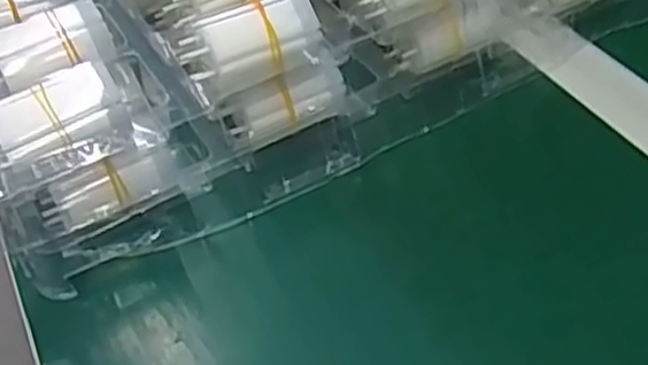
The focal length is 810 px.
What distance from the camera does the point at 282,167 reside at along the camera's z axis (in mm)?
414

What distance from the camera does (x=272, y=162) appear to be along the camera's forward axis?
41.7 centimetres

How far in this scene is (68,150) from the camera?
0.354 m

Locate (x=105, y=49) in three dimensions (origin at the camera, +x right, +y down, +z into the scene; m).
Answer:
(-0.108, -0.066, 0.395)

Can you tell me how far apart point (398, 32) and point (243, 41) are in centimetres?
8.9

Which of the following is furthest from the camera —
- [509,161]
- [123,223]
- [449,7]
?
[509,161]

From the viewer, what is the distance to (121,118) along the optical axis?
354mm

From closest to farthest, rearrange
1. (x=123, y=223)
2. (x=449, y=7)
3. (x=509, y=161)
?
(x=123, y=223), (x=449, y=7), (x=509, y=161)

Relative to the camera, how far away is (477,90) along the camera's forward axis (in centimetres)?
44.1

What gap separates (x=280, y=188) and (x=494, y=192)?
128 mm

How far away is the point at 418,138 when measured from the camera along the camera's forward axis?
1.399ft

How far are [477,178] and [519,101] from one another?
0.161 ft

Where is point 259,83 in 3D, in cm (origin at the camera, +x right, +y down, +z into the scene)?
(-3.1, -4.7, 37.7)

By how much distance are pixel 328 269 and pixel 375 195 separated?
4.7cm

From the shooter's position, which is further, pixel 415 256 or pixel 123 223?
pixel 415 256

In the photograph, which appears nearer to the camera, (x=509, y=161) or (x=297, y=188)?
(x=297, y=188)

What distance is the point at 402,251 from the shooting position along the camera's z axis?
17.81 inches

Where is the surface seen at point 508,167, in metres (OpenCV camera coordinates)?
(0.103, -0.009, 0.455)

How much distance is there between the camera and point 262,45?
1.234ft

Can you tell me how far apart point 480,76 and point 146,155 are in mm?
185

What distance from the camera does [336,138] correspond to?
1.370 ft

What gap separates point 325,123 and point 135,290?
126mm

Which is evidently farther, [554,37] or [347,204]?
[554,37]
